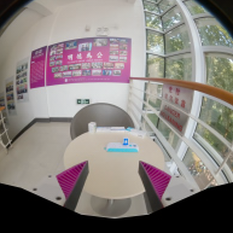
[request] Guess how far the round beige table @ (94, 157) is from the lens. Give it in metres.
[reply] 0.54 meters.
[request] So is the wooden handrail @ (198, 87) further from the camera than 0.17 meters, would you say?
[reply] Yes.
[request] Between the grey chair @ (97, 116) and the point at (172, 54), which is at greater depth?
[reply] The point at (172, 54).
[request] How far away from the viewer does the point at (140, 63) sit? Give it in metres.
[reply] 2.29 meters.
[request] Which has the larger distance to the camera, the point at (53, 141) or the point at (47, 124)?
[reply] The point at (47, 124).
